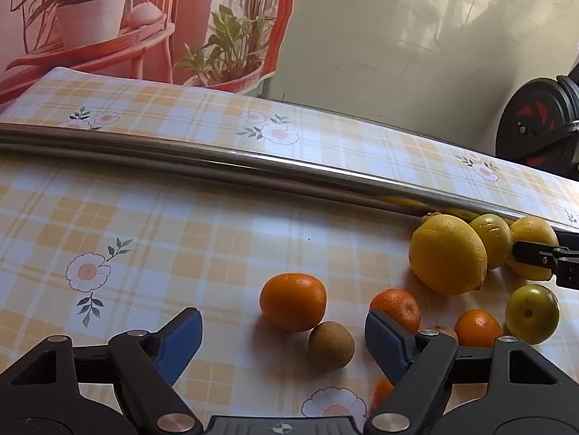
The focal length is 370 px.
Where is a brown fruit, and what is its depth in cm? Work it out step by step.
Location: (331, 346)
Endpoints: (314, 362), (347, 330)
Span in the image = sqrt((347 - 314)**2 + (362 - 330)**2) = 46 px
Real span ~ 2.6 cm
Distance from the camera = focal length * real span / span in the image = 370 * 2.6 / 46 = 20.9 cm
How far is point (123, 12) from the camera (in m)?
0.520
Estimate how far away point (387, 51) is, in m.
1.210
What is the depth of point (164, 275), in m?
0.225
